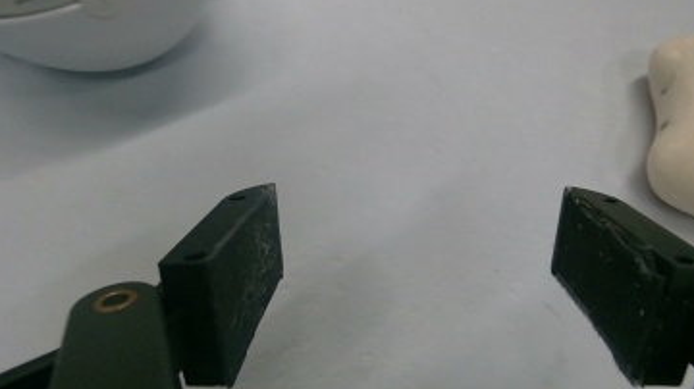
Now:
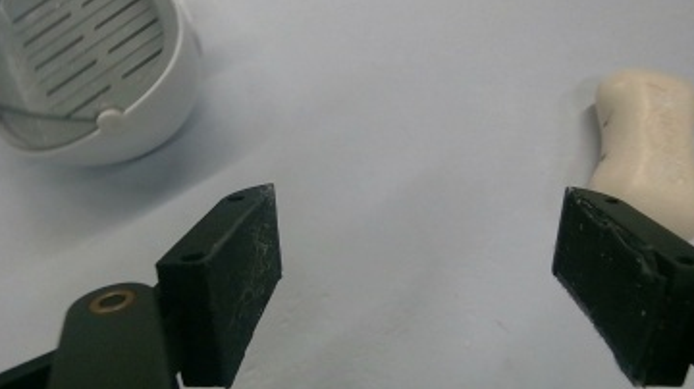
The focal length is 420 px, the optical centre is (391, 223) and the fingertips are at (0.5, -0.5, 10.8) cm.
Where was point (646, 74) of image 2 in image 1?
out of view
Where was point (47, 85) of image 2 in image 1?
out of view
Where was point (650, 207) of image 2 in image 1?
out of view
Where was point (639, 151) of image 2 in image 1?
out of view
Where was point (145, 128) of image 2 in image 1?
[140, 20]
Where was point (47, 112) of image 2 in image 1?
out of view
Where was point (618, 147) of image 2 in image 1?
[683, 113]
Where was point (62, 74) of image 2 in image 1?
out of view
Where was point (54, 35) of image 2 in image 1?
out of view
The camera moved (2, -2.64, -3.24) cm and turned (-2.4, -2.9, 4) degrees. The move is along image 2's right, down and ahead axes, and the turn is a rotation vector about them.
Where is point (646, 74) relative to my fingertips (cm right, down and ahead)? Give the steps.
Match in image 1: out of view, so can't triangulate
Depth by eye ≈ 21.0 cm
Right of the camera ≈ 12.9 cm
Down from the camera ≈ -7.6 cm
Offset = (right, down, depth) − fingertips = (12.9, -7.6, 21.0) − (0.5, -0.5, 10.8) = (12.4, -7.1, 10.2) cm
Between the fingers? no
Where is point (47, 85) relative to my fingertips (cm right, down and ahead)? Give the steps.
Match in image 1: out of view, so can't triangulate
Depth by eye ≈ 17.8 cm
Right of the camera ≈ -14.8 cm
Down from the camera ≈ -5.9 cm
Offset = (right, down, depth) − fingertips = (-14.8, -5.9, 17.8) − (0.5, -0.5, 10.8) = (-15.3, -5.4, 7.0) cm
Between the fingers? no
